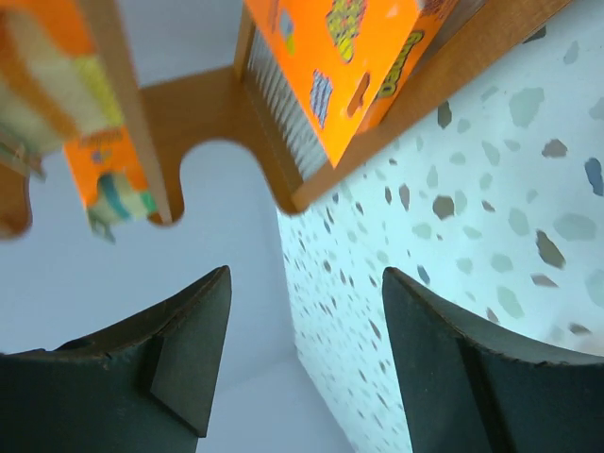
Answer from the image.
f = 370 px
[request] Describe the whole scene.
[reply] A tilted view shows a brown rack holding brightly coloured packages above a pale surface speckled with grey, green and brown patches. Two black gripper fingers reach in from the bottom edge, and a plain grey-blue area fills the left side. Some of the packages on the left are blurry.
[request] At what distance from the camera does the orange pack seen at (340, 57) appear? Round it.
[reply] 16 centimetres from the camera.
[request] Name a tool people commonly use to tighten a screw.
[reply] A screwdriver
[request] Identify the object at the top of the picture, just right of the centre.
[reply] It is a bright orange package with colourful printing, sitting on a brown rack.
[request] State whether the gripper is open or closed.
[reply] The gripper is open.
